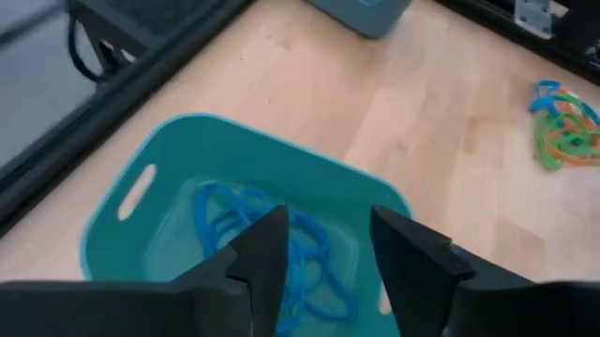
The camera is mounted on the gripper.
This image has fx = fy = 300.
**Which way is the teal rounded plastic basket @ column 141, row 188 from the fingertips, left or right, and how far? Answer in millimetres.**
102 millimeters to the left.

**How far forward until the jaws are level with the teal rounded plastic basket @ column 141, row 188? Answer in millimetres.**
61 millimeters.

